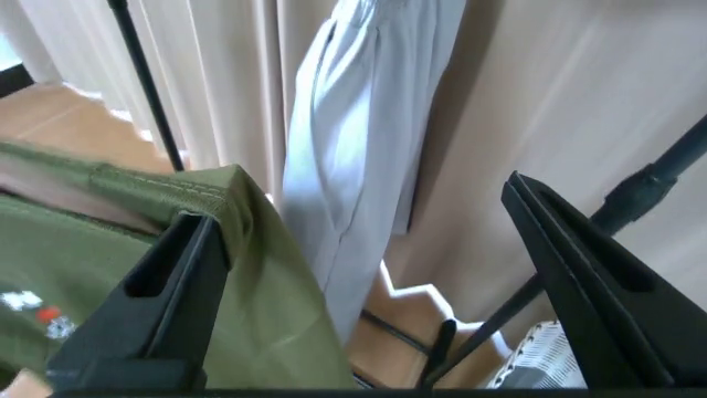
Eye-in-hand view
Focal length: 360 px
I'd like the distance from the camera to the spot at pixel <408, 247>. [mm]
about 1007 mm

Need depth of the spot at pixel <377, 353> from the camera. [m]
about 0.980 m

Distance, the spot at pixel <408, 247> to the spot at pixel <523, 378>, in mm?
about 414 mm

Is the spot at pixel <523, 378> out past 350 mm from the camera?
yes

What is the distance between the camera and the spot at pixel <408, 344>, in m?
about 0.999 m

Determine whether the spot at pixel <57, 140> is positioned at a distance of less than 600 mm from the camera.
no

